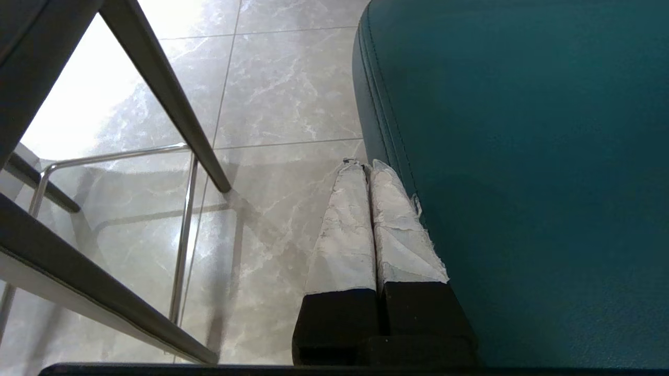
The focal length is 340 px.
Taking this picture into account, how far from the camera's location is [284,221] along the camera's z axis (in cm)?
83.8

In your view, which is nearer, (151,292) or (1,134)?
(1,134)

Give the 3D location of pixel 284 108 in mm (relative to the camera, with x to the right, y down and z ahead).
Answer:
(-159, -265, 1076)

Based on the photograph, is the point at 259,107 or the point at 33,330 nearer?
the point at 33,330

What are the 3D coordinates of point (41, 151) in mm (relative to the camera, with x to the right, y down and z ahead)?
(-885, -122, 1008)

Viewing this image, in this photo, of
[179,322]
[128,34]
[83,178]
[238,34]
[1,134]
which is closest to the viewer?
[1,134]

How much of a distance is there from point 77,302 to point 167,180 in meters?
0.633

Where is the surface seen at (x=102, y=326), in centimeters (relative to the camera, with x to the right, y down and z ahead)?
(-48.9, 28.5, 70.5)

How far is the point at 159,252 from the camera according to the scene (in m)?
0.802

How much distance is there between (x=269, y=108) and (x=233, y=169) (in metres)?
0.254

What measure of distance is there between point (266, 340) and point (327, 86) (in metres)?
0.799

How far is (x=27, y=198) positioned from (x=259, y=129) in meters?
0.648

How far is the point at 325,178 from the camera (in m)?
0.905

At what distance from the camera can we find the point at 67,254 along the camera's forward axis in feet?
1.058

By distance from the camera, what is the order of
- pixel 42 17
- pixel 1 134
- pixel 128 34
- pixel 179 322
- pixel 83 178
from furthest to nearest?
pixel 83 178 → pixel 179 322 → pixel 128 34 → pixel 42 17 → pixel 1 134

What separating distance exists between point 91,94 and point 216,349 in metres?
1.007

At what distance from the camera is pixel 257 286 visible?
0.745 metres

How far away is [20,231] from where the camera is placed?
10.83 inches

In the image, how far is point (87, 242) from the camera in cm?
82.3

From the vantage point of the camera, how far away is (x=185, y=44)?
1311mm

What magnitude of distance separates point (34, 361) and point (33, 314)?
0.104m

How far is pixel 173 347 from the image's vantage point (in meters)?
0.516

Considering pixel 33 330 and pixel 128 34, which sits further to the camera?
pixel 33 330
